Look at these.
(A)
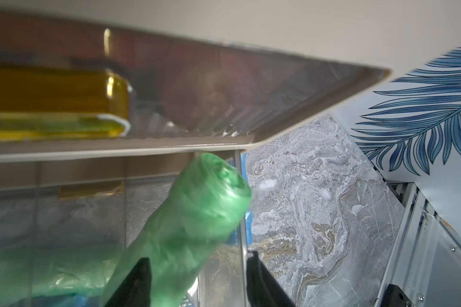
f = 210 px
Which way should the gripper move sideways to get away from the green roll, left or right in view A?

Right.

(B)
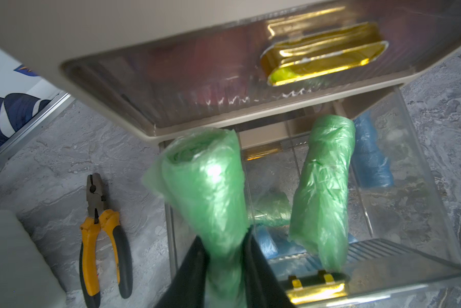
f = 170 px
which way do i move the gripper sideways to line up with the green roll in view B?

Right.

